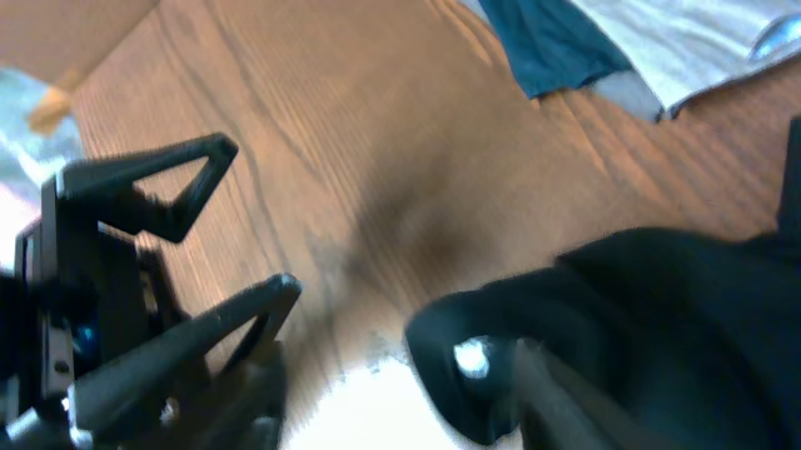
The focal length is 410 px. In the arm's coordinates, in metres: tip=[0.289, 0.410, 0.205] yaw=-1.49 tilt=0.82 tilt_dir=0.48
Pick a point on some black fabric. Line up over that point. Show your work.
Black fabric: at (663, 308)
Where the gripper would land: (515, 359)
Gap right in the picture ≈ 0.094 m
Gap up in the picture ≈ 0.032 m
Picture right, in the arm's axes = (cos(yaw), sin(yaw)) = (cos(-1.49), sin(-1.49)) = (0.081, -0.997)
Picture up, in the arm's axes = (-sin(yaw), cos(yaw)) = (0.997, 0.081)
Move = gap right × picture right + gap up × picture up = 0.094 × (0.081, -0.997) + 0.032 × (0.997, 0.081) = (0.040, -0.091) m
New position = tip + move = (0.289, 0.410) + (0.040, -0.091) = (0.329, 0.319) m
Distance to move = √(0.040² + (-0.091)²) = 0.099 m
Lined up before moving (within 0.02 m)? 0.099 ≥ 0.02, so no
